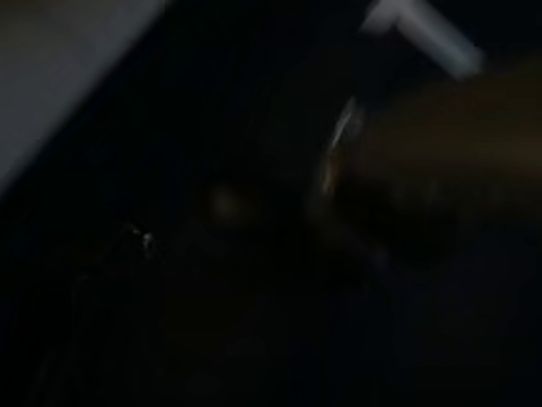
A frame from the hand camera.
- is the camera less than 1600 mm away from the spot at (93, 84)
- yes
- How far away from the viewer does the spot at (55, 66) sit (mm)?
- approx. 812 mm
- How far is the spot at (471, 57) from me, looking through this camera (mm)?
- approx. 919 mm
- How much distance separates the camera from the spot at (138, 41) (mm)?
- approx. 830 mm
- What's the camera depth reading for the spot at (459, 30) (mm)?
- approx. 924 mm
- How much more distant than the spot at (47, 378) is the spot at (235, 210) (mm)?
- approx. 745 mm
